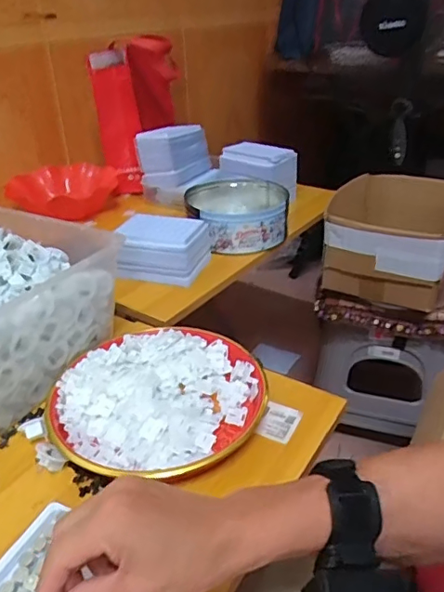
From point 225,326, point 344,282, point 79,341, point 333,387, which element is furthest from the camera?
point 225,326

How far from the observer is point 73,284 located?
555 millimetres

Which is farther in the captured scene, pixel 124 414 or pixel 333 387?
pixel 333 387

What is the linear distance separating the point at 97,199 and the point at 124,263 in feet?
0.763

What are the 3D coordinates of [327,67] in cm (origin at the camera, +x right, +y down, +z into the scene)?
(22.6, -48.9, 109.1)

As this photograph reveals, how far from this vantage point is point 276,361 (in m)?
1.331

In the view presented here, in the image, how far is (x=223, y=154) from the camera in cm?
97.5

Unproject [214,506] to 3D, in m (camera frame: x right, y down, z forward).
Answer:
(-0.005, 0.141, 0.355)

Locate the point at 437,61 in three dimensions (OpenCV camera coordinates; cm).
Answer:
(43.4, -47.0, 102.1)

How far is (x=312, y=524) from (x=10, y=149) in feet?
2.794

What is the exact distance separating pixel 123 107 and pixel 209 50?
340mm

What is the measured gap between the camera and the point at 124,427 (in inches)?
19.93

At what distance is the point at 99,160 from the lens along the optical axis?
1069 millimetres

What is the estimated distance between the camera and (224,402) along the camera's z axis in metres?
0.540

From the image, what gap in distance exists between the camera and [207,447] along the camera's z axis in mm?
490

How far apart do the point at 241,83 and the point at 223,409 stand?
104.0 cm

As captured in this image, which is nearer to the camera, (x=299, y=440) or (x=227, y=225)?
(x=299, y=440)

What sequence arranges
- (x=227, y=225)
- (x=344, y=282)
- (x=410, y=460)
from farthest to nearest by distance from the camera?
(x=344, y=282), (x=227, y=225), (x=410, y=460)

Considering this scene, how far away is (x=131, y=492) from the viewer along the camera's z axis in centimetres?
32.9

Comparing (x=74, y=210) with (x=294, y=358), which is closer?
(x=74, y=210)

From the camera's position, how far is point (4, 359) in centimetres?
48.9

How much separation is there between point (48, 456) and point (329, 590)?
0.263 meters

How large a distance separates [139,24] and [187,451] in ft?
2.835
